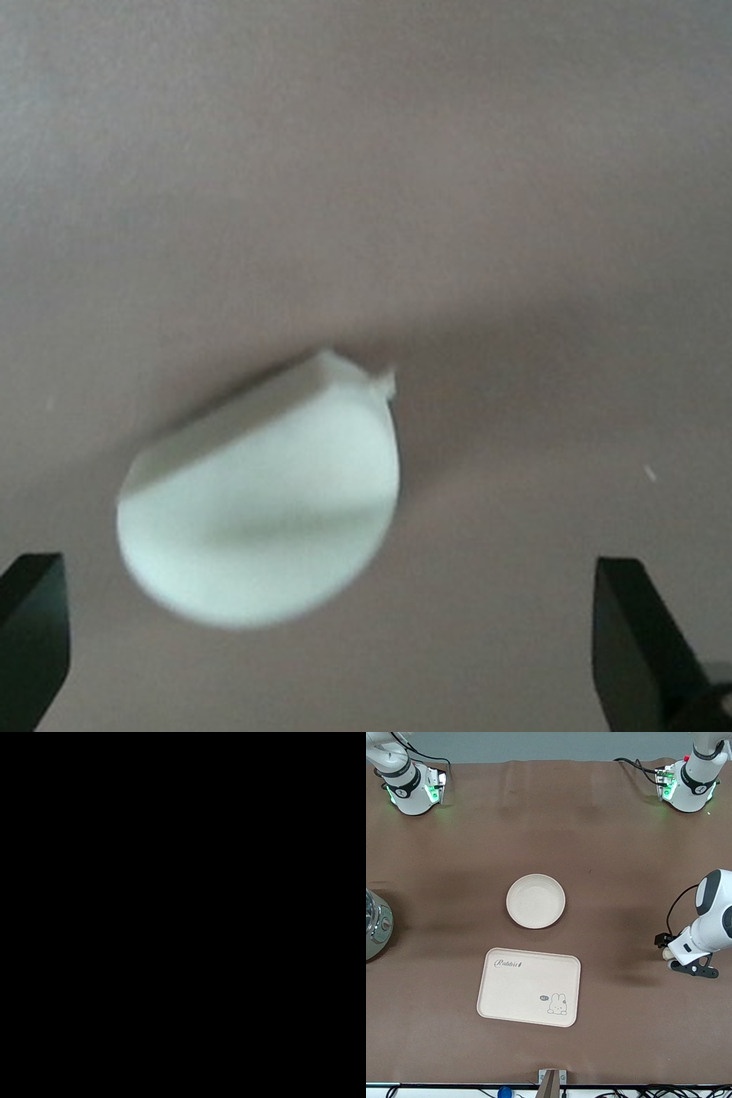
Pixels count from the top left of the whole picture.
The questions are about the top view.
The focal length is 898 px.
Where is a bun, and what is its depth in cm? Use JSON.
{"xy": [261, 501], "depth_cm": 19.8}
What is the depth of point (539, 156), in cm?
20.7
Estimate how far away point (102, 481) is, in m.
0.222
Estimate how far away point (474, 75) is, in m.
0.203
